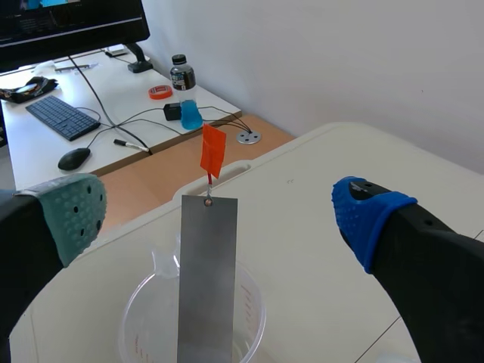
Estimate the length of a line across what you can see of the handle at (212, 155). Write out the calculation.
Actual span ≈ 3.2 cm
Opposite edges: (211, 174), (214, 127)
Span in the image = √((214 − 211)² + (174 − 127)²) = 47 px
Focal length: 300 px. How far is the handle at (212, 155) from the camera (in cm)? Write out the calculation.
Distance from the camera = focal length × actual span / span in the image = 300 × 3.2 / 47 = 20.4 cm
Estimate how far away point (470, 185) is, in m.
0.369
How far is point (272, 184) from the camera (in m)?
0.403
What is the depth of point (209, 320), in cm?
21.1
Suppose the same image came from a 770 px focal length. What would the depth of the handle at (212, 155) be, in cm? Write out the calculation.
Distance from the camera = focal length × actual span / span in the image = 770 × 3.2 / 47 = 52.4 cm
